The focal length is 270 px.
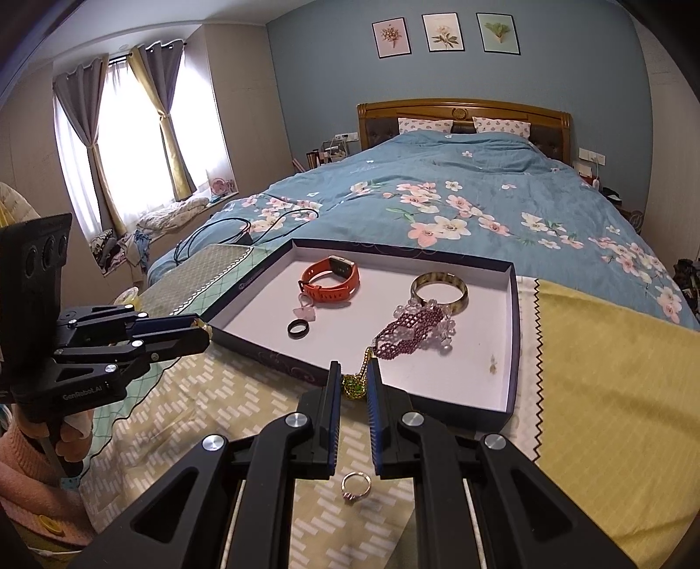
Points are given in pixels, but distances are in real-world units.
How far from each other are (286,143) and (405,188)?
97.04 inches

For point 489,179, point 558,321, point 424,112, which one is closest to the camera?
point 558,321

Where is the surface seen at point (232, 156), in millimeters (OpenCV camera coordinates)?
(-1102, -1365, 2059)

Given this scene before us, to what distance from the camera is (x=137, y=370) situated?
114 millimetres

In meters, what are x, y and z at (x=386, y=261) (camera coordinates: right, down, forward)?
(0.043, -0.051, 0.329)

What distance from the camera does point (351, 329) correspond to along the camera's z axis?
0.258 metres

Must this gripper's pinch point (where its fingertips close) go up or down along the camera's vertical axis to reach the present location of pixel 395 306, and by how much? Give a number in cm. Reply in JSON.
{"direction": "up", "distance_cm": 3.3}

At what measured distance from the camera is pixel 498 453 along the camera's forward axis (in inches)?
2.37

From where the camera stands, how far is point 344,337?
251 millimetres

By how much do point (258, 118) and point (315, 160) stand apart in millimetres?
799

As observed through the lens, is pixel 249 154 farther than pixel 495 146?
Yes

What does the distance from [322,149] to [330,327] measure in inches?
105.13

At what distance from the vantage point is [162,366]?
0.804 feet

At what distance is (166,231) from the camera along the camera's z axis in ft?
5.651

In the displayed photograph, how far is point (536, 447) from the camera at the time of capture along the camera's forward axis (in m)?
0.134

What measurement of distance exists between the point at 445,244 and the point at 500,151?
137.7 cm

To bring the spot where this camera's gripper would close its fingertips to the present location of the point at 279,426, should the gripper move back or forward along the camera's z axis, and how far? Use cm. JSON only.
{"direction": "back", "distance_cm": 5.4}

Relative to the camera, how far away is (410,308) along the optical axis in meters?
0.257

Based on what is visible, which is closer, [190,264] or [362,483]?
[362,483]

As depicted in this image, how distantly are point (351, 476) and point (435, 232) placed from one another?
49.1 cm

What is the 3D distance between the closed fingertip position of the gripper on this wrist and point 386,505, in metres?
0.090

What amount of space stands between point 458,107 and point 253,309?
2.178 meters

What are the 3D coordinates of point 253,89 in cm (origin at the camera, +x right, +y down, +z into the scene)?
(-98.1, -213.1, 191.7)

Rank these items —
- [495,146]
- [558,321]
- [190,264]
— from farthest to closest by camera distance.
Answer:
[495,146] > [190,264] > [558,321]

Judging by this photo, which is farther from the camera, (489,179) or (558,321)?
(489,179)

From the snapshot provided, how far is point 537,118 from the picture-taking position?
4.119 ft

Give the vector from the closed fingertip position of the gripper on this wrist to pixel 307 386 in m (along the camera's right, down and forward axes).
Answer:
(-0.037, 0.033, 0.084)
